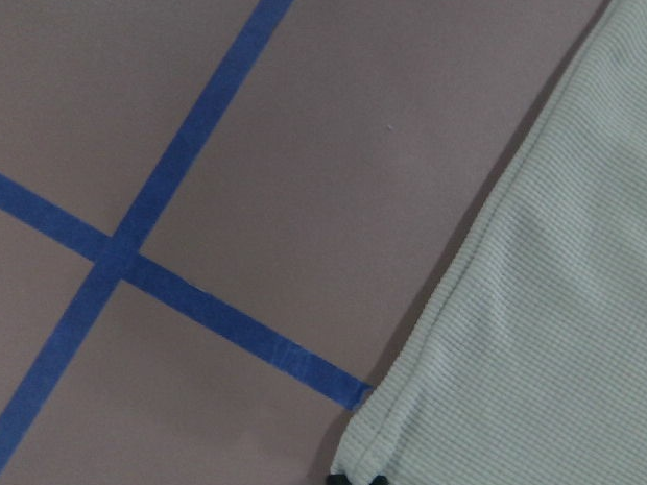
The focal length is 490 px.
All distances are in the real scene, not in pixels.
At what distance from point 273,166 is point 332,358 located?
0.067 metres

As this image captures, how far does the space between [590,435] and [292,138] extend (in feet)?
0.467

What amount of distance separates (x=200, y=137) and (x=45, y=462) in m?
0.117

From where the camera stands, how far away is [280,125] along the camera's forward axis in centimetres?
16.6

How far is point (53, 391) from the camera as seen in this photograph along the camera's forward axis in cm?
15.7

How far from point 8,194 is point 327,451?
0.135m

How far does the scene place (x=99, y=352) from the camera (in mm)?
158

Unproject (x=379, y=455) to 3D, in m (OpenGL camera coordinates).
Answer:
(0.018, -0.070, -0.159)

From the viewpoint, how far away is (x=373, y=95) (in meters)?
0.168

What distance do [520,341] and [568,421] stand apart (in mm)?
31

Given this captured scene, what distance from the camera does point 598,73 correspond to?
170 millimetres

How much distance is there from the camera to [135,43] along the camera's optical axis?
0.545 feet

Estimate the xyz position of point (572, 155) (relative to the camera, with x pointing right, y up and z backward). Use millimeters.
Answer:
(86, 30, -168)

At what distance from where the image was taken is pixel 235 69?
0.167m

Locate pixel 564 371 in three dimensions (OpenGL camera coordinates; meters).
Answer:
(0.081, -0.044, -0.164)

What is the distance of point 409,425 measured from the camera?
0.160 meters

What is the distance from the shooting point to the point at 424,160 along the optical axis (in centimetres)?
16.7

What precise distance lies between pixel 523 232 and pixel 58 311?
157 millimetres
